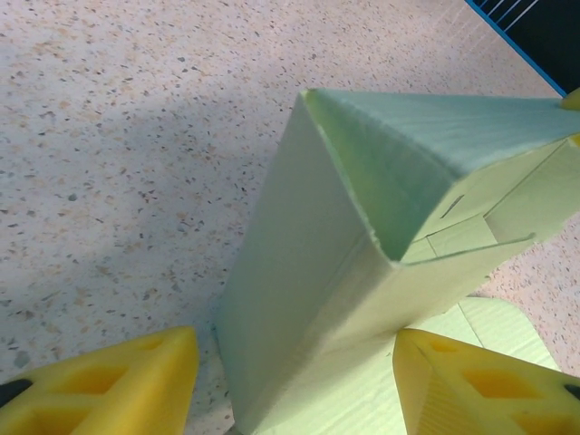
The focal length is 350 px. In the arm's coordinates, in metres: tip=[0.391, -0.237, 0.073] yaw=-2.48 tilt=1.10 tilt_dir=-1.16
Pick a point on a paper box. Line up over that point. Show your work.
Paper box: at (397, 197)
Going straight down, the gripper lands at: (294, 346)
Error right in the picture ≈ -0.006 m, ignoring height (the point only appears right of the landing spot because of the viewpoint)
Error up in the picture ≈ 0.011 m
Picture right, in the arm's axes = (cos(yaw), sin(yaw)) = (cos(-2.48), sin(-2.48)) = (-0.789, -0.614)
Picture up, in the arm's axes = (-sin(yaw), cos(yaw)) = (0.614, -0.789)
Move = error right × picture right + error up × picture up = -0.006 × (-0.789, -0.614) + 0.011 × (0.614, -0.789) = (0.011, -0.005) m
New position = tip + move = (0.391, -0.237) + (0.011, -0.005) = (0.402, -0.242) m
Distance to move = √(0.011² + (-0.005)²) = 0.012 m
Already lined up (within 0.02 m)? 0.012 < 0.02, so yes
